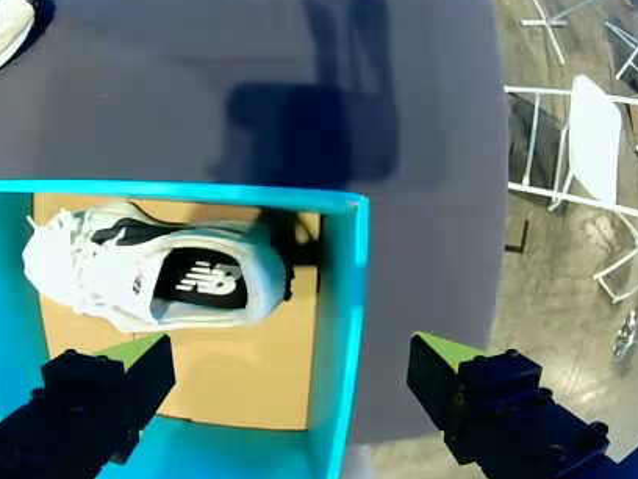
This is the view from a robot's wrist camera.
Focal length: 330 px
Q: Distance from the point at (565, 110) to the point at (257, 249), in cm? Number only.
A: 175.8
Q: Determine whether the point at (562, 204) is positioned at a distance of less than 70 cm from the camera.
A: No.
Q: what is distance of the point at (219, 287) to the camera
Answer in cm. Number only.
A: 28.7
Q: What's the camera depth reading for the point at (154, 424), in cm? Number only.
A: 32.8
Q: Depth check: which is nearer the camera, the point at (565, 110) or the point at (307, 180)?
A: point at (307, 180)
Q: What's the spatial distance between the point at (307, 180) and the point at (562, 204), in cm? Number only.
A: 154.9
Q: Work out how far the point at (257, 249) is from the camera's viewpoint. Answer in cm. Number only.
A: 25.2
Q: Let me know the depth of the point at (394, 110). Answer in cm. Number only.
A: 34.0
